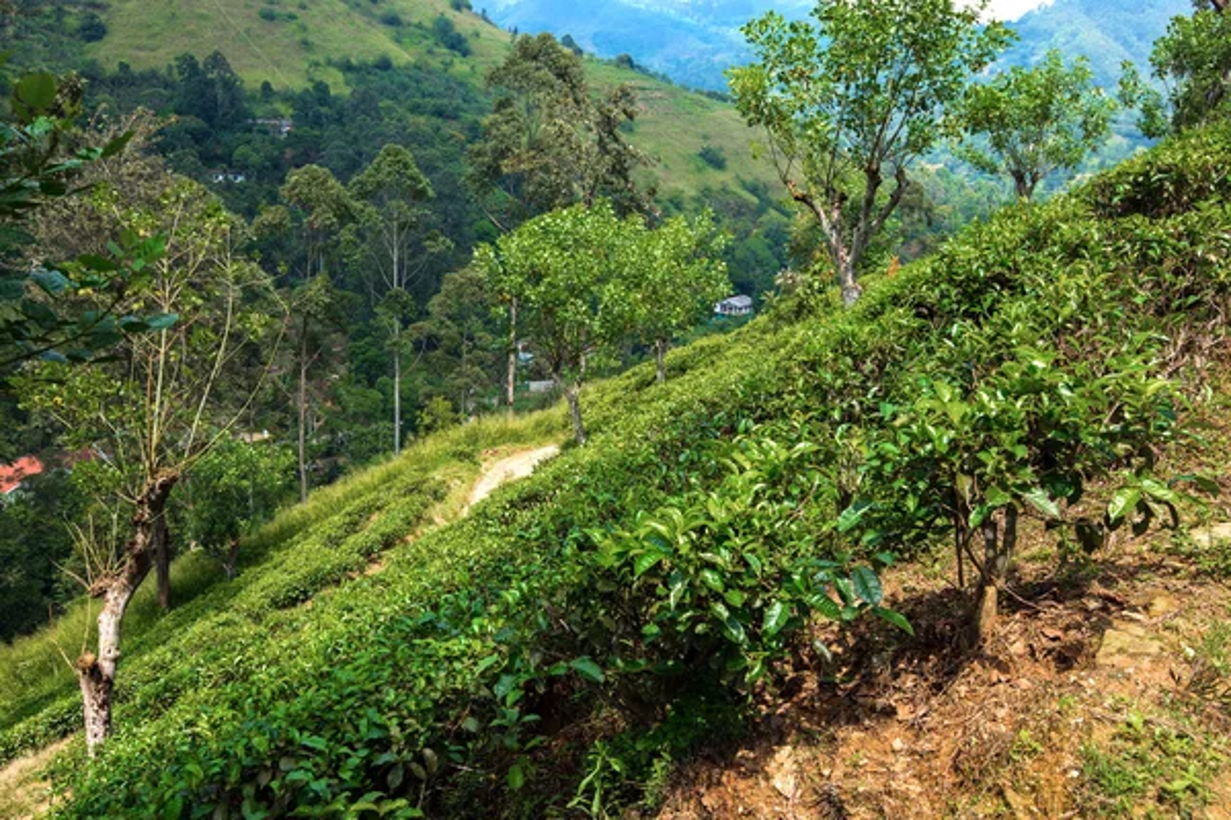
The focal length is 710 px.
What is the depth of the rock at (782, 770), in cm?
350.2
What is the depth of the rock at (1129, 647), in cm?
343.8
